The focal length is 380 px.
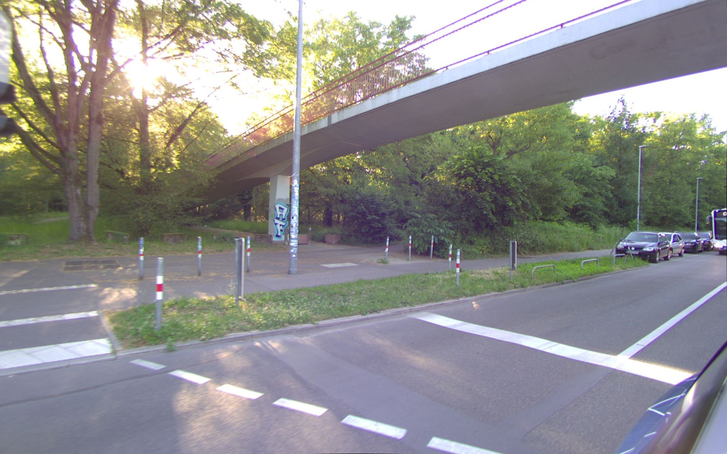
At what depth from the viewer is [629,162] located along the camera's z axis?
4021cm

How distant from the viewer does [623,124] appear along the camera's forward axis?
1555 inches

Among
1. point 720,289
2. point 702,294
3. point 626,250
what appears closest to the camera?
point 702,294

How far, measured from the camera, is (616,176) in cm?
3380

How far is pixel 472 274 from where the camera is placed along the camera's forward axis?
10493 millimetres

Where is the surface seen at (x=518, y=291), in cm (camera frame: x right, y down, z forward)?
(389, 160, 911)

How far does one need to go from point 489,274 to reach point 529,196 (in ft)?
30.0

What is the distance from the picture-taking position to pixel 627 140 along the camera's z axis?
39.1m

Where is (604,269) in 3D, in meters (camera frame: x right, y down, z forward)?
(8.46, 1.54, 12.94)

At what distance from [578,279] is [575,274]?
0.25m

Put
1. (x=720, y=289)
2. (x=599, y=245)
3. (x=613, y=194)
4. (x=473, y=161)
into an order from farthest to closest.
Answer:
(x=613, y=194) > (x=599, y=245) > (x=473, y=161) > (x=720, y=289)

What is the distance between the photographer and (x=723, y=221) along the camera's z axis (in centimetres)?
2580

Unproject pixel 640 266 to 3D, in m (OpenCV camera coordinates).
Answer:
(11.31, 1.72, 15.11)

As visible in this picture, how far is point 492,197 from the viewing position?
17079mm

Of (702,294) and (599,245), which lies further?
(599,245)

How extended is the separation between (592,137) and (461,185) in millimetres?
44089

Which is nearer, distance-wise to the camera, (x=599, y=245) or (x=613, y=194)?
(x=599, y=245)

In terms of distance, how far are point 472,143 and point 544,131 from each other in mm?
3558

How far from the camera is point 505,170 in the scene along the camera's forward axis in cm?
1775

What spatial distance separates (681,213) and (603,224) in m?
20.8

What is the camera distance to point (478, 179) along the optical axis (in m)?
17.7

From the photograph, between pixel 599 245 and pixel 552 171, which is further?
pixel 599 245

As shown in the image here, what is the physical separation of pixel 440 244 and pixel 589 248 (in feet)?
46.8
